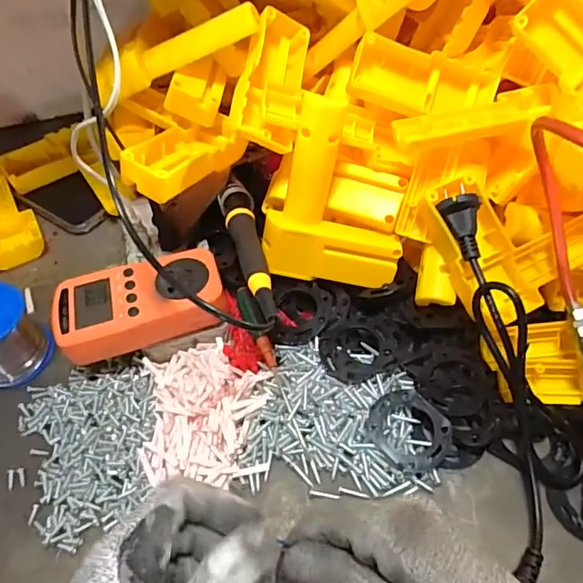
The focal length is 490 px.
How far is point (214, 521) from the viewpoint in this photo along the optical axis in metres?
0.24

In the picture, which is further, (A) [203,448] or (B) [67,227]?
(B) [67,227]

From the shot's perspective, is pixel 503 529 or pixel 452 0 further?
pixel 452 0

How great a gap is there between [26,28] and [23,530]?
539 millimetres

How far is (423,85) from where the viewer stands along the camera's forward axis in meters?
0.41

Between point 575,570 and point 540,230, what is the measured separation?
0.24 metres

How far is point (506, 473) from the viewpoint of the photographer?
0.34m

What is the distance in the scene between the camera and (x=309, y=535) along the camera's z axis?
0.24m

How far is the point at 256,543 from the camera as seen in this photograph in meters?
0.20

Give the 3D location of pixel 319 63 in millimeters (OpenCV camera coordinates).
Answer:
(26, -208, 449)

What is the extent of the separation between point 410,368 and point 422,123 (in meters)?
0.19

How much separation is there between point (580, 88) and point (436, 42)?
0.14m

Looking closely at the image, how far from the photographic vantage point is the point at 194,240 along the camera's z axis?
1.499 ft

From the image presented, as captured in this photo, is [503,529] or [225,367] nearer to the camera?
[503,529]

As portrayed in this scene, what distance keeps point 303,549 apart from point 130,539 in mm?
82

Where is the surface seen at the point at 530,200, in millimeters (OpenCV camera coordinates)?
(202, -77, 417)

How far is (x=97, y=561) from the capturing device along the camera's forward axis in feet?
0.69

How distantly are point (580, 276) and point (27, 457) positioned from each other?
0.46 metres

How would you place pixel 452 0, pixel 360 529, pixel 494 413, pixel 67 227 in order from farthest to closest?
1. pixel 67 227
2. pixel 452 0
3. pixel 494 413
4. pixel 360 529

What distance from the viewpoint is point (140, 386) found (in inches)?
15.44

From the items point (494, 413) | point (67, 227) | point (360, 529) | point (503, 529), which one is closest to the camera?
point (360, 529)

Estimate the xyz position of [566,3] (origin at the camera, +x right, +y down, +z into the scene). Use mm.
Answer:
(209, -219, 376)

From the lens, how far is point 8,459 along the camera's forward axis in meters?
0.37
